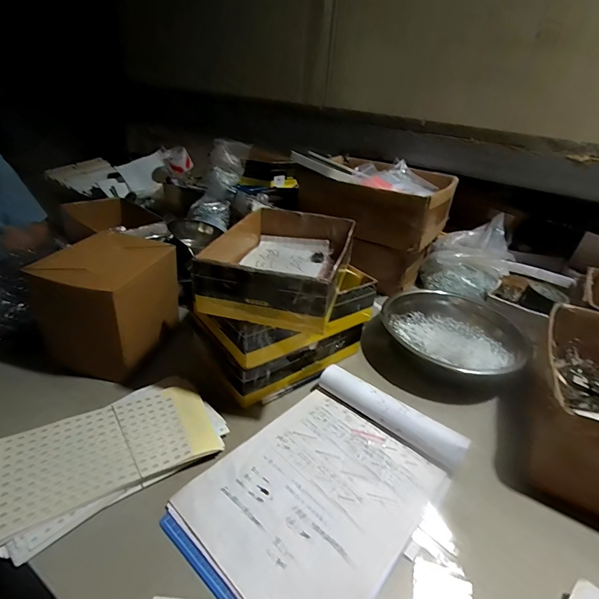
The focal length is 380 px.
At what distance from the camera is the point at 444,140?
86.9 centimetres

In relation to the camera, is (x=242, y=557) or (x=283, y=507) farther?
(x=283, y=507)

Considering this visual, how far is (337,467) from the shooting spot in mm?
467

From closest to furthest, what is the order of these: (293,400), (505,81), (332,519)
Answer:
1. (332,519)
2. (293,400)
3. (505,81)

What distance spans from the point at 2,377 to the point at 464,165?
0.974 metres

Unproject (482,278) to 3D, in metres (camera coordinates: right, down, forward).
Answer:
(0.407, -0.047, 0.836)

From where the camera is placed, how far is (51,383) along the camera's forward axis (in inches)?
21.68

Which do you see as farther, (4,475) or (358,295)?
(358,295)

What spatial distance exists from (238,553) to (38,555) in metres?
0.189

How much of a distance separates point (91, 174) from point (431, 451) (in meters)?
1.363

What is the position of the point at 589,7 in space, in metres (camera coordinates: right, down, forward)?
(0.521, -0.526, 0.675)

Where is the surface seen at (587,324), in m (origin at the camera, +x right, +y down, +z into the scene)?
(0.488, 0.042, 0.637)

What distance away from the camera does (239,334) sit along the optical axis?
0.483 m

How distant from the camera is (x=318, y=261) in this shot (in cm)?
59.7

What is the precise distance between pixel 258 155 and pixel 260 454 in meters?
1.005

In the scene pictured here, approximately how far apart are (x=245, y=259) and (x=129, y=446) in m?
0.297

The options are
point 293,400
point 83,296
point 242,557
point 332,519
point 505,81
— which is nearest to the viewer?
point 242,557

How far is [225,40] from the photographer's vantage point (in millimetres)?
1142

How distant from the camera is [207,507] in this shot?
16.19 inches

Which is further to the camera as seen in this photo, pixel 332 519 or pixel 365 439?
pixel 365 439

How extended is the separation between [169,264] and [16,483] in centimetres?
33.8

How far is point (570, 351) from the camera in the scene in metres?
0.645

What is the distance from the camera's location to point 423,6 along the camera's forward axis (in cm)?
82.3
